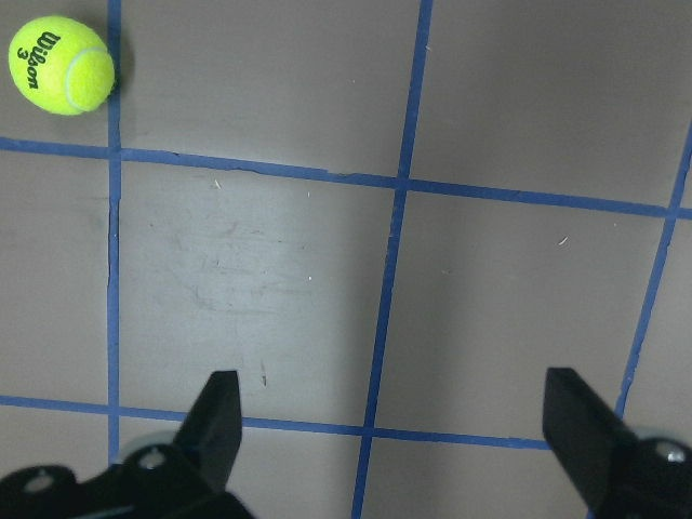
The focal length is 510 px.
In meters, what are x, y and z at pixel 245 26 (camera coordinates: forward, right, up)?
(0.394, -0.085, 0.181)

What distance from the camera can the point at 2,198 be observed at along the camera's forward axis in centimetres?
41.8

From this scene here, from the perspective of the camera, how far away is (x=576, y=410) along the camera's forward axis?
122 mm

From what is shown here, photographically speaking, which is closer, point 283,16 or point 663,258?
point 283,16

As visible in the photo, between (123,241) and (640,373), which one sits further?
(640,373)

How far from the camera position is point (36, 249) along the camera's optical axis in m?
0.43

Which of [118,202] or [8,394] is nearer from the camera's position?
[118,202]

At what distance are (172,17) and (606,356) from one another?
0.47 m

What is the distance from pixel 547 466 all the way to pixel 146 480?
1.626 feet

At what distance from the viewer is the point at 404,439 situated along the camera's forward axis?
48.7 centimetres

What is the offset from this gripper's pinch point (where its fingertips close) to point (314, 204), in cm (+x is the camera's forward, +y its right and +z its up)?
(27.0, -4.6, 8.3)

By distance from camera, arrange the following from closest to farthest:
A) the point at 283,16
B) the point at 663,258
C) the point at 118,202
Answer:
the point at 283,16, the point at 118,202, the point at 663,258

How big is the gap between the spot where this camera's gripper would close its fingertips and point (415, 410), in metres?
0.34

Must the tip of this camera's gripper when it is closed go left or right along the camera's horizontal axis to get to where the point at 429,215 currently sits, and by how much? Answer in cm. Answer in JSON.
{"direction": "right", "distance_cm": 5.3}

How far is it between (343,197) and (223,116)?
0.12 meters

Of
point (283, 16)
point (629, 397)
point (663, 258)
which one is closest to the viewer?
point (283, 16)

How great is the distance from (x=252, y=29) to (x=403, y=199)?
181 millimetres

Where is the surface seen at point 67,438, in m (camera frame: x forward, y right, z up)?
(0.474, -0.270, -0.170)

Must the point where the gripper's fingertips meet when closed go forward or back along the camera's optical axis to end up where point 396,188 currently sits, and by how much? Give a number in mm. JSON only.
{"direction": "forward", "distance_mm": 269}

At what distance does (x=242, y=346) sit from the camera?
18.01 inches

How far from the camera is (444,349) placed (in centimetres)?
46.5

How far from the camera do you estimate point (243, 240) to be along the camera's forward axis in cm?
43.4

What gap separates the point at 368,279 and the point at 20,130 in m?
0.31

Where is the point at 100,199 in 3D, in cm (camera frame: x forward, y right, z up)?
(42.2, -21.3, 4.9)

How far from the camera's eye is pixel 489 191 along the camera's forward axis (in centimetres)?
43.1

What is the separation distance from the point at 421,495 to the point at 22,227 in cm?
44.2

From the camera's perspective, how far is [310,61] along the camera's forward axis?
0.40 metres
